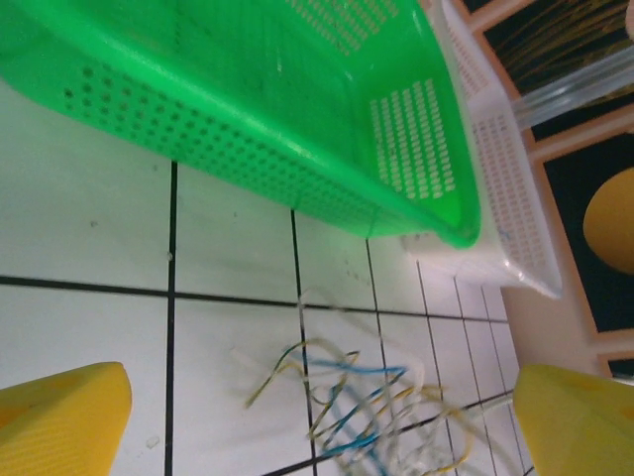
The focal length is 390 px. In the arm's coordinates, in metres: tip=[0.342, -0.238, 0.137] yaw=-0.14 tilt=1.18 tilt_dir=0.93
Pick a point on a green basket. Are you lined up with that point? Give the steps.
Green basket: pixel (318, 104)
Spot straight below the gripper: (94, 409)
Gap right in the picture ~ 0.127 m
Gap up in the picture ~ 0.273 m
Picture right, in the arm's axes = (cos(yaw), sin(yaw)) = (cos(-0.14), sin(-0.14)) = (0.990, -0.140)
Picture up, in the arm's axes = (-sin(yaw), cos(yaw)) = (0.140, 0.990)
Move = gap right * picture right + gap up * picture up = 0.127 * (0.990, -0.140) + 0.273 * (0.140, 0.990) = (0.164, 0.252) m
New position = tip + move = (0.342, -0.238) + (0.164, 0.252) = (0.506, 0.014) m
Length of the move = sqrt(0.164**2 + 0.252**2) = 0.301 m
Lined up (within 0.02 m)? 0.301 >= 0.02, so no
